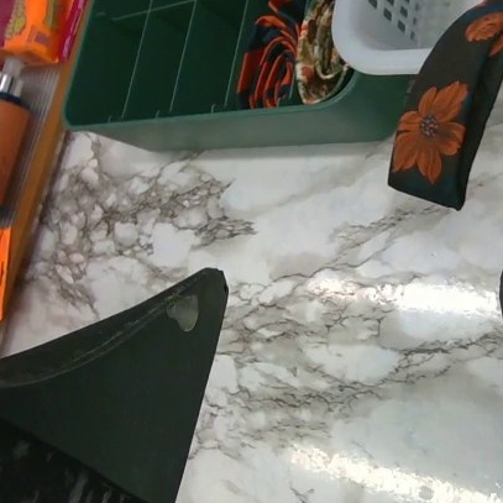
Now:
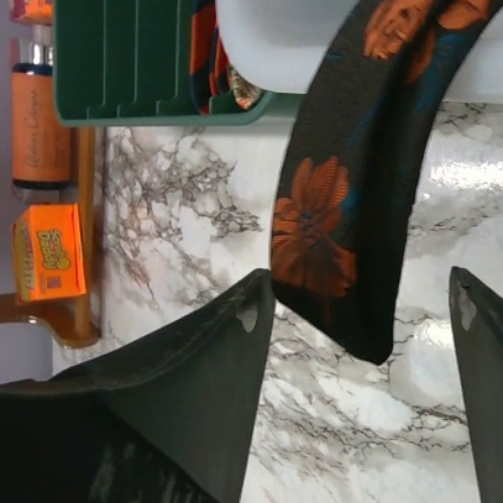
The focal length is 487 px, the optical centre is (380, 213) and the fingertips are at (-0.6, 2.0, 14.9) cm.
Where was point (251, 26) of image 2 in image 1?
[361, 39]
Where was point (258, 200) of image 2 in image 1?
[255, 209]
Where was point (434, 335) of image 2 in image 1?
[422, 290]
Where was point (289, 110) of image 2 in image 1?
[343, 115]
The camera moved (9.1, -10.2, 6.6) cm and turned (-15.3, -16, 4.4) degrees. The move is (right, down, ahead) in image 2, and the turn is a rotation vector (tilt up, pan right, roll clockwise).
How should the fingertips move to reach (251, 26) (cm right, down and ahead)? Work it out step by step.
In image 1: (361, 39)
Lens distortion: small
With the camera's turn undone = (361, 39) rotated by (15.3, 16, -4.4) degrees = (486, -139)
Shift in x = 486 - 251 = 235 px
Pixels from centre = 486 - 380 = 106 px
Depth = (focal length × move right - pixels from centre × move ahead) / shift = (487 × 9.1 - 106 × 6.6) / 235 = (4431.7 - 699.6) / 235 = 3732.1 / 235 = 15.9 cm
Right of the camera = (x - centre x) × depth / focal length = (251 - 380) × 15.9 / 487 = -4.2 cm
Down from the camera = (y - centre y) × depth / focal length = (26 - 213) × 15.9 / 487 = -6.1 cm
From the fingertips = (right, down, depth) - fingertips = (-4.2, -6.1, 15.9) - (-0.6, 2.0, 14.9) = (-3.6, -8.1, 1.0) cm
Would the fingertips close on that exact spot? no
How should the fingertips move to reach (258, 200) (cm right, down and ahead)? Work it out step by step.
In image 1: (255, 209)
Lens distortion: small
With the camera's turn undone = (255, 209) rotated by (15.3, 16, -4.4) degrees = (387, 82)
Shift in x = 387 - 258 = 129 px
Pixels from centre = 387 - 380 = 7 px
Depth = (focal length × move right - pixels from centre × move ahead) / shift = (487 × 9.1 - 7 × 6.6) / 129 = (4431.7 - 46.2) / 129 = 4385.5 / 129 = 34.0 cm
Right of the camera = (x - centre x) × depth / focal length = (258 - 380) × 34.0 / 487 = -8.5 cm
Down from the camera = (y - centre y) × depth / focal length = (200 - 213) × 34.0 / 487 = -0.9 cm
From the fingertips = (right, down, depth) - fingertips = (-8.5, -0.9, 34.0) - (-0.6, 2.0, 14.9) = (-7.9, -2.9, 19.1) cm
Would the fingertips close on that exact spot? no
